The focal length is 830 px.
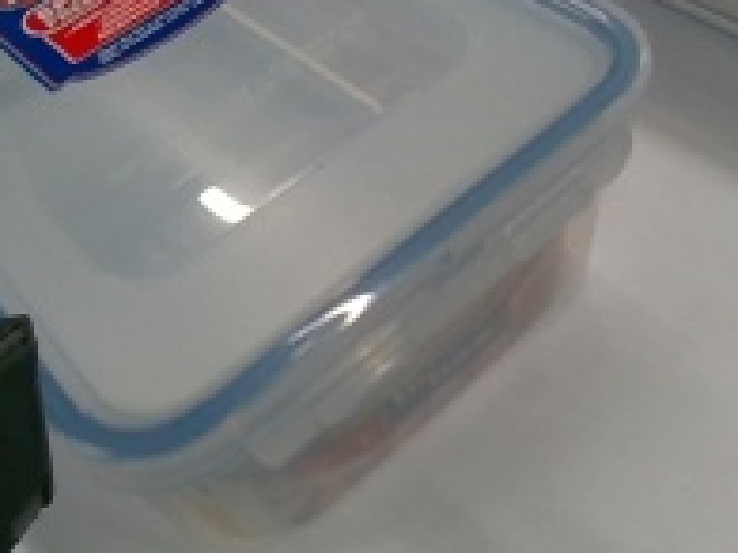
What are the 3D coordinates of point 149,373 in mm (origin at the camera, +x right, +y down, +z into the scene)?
(-33, 15, 125)

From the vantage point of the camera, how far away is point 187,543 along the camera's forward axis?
0.574ft

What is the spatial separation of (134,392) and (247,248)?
3.0 centimetres

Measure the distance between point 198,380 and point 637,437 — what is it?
10.0 centimetres

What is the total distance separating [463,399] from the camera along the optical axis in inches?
7.34

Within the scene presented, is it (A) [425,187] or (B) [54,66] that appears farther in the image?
(B) [54,66]

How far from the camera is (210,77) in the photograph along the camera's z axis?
0.158 m

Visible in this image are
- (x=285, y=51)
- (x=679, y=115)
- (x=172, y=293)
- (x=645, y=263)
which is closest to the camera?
(x=172, y=293)

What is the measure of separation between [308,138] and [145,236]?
0.033m

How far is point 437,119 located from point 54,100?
7.4cm

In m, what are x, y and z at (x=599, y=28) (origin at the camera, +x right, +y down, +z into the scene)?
(0.043, -0.046, 0.154)

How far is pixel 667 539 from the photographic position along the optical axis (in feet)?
0.532

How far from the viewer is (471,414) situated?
0.184 metres

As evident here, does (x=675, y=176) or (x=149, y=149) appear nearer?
(x=149, y=149)

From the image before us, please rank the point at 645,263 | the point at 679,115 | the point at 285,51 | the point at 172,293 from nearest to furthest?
the point at 172,293 → the point at 285,51 → the point at 645,263 → the point at 679,115

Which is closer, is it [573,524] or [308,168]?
[308,168]

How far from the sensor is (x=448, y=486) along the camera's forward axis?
0.574 ft

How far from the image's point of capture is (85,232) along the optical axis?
141mm

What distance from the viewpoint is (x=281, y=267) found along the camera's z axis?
133 mm

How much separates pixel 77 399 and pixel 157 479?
1.8 centimetres

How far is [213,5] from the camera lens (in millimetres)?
170

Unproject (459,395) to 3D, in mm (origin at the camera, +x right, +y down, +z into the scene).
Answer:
(21, 27, 187)

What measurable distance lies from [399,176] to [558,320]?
73mm
